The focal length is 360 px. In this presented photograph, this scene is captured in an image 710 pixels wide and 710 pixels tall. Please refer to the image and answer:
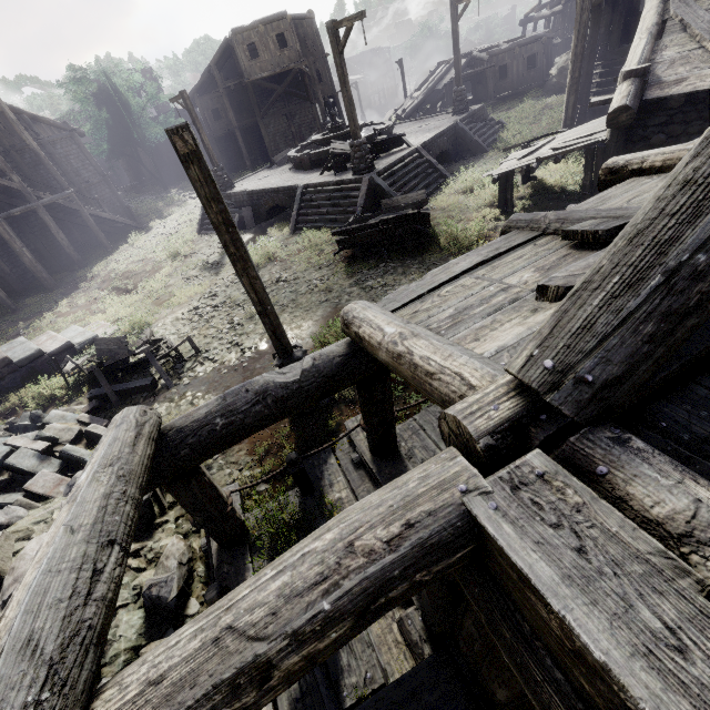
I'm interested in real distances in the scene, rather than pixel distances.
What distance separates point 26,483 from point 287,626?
318 inches

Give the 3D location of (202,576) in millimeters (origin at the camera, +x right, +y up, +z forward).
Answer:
(-2115, -3068, 4922)

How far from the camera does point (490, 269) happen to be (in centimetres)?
342

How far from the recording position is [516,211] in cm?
1156

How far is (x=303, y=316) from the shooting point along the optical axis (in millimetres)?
9867

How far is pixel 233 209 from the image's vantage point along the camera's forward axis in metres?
19.3

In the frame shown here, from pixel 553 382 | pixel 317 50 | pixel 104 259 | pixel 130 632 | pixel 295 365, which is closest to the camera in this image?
pixel 553 382

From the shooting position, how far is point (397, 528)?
4.49 ft

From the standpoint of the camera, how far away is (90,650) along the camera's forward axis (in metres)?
1.43

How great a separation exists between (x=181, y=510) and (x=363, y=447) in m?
3.23

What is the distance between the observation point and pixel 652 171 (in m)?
4.19

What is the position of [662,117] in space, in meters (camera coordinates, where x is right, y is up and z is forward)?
(7.25, 5.60, 8.36)

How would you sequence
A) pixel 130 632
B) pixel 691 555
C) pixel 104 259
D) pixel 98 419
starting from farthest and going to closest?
1. pixel 104 259
2. pixel 98 419
3. pixel 130 632
4. pixel 691 555

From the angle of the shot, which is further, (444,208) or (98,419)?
(444,208)

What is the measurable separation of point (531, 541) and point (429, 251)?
1034cm

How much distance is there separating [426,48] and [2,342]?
9203cm

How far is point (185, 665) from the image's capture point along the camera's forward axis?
4.30 ft

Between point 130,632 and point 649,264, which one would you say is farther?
point 130,632

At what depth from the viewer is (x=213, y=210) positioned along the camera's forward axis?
15.6 feet

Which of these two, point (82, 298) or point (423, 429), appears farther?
point (82, 298)

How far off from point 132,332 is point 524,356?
13.3m

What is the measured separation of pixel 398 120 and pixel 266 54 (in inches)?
456

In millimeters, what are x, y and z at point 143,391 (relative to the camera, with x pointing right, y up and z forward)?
(-5311, -906, 8922)
